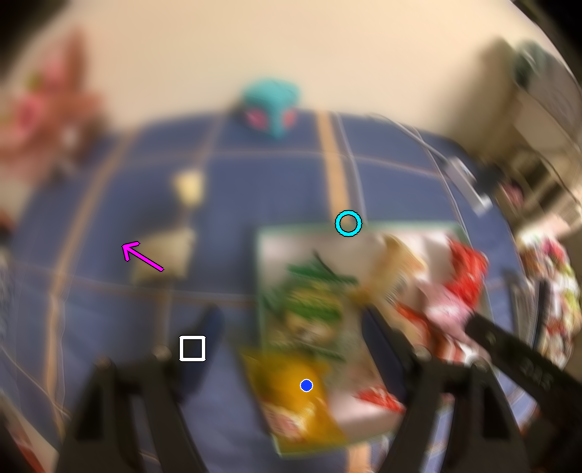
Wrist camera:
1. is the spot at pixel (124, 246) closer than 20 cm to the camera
nope
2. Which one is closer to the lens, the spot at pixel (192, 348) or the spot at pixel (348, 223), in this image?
spot at pixel (192, 348)
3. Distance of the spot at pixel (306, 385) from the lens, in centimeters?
14.1
